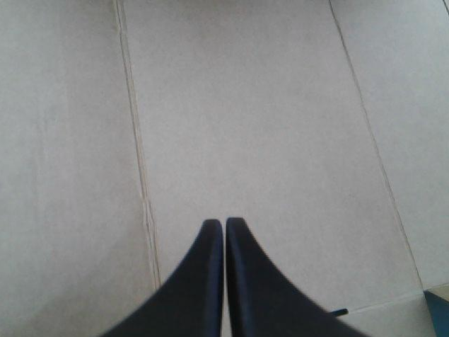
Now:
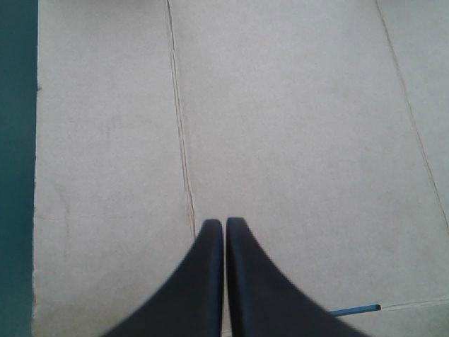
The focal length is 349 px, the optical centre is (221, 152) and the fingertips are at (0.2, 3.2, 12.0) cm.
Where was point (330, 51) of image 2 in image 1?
[292, 52]
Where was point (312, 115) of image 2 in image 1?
[277, 116]
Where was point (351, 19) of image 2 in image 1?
[310, 22]
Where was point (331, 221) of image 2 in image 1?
[299, 226]
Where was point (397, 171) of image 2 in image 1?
[358, 175]
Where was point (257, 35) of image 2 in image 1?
[218, 27]
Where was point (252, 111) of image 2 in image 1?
[217, 108]
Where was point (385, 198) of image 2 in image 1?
[348, 201]
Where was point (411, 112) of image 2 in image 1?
[367, 117]
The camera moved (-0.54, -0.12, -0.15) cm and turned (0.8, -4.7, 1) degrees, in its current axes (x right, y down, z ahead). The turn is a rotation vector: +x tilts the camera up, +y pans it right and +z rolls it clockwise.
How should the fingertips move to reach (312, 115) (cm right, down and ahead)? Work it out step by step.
In image 1: (277, 116)
Lens distortion: small
With the camera's turn undone = (277, 116) rotated by (-0.8, 4.7, -1) degrees = (306, 119)
Disparity in x = 306 - 312 = -6 px, too small to triangulate
Depth ≈ 27.7 cm
Right of the camera = (x - centre x) · depth / focal length = (312 - 221) · 27.7 / 349 = 7.2 cm
Down from the camera = (y - centre y) · depth / focal length = (115 - 152) · 27.7 / 349 = -2.9 cm
Offset = (right, down, depth) - fingertips = (7.2, -2.9, 27.7) - (0.2, 3.2, 12.0) = (7.0, -6.1, 15.7) cm
Would closing now pinch that exact spot? no
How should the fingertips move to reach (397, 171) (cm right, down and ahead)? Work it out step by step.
In image 1: (358, 175)
Lens distortion: small
With the camera's turn undone = (358, 175) rotated by (-0.8, 4.7, -1) degrees = (393, 178)
Disparity in y = 178 - 171 = 7 px, too small to triangulate
Depth ≈ 26.4 cm
Right of the camera = (x - centre x) · depth / focal length = (397 - 221) · 26.4 / 349 = 13.3 cm
Down from the camera = (y - centre y) · depth / focal length = (171 - 152) · 26.4 / 349 = 1.4 cm
Offset = (right, down, depth) - fingertips = (13.3, 1.4, 26.4) - (0.2, 3.2, 12.0) = (13.1, -1.8, 14.4) cm
Would closing now pinch that exact spot? no
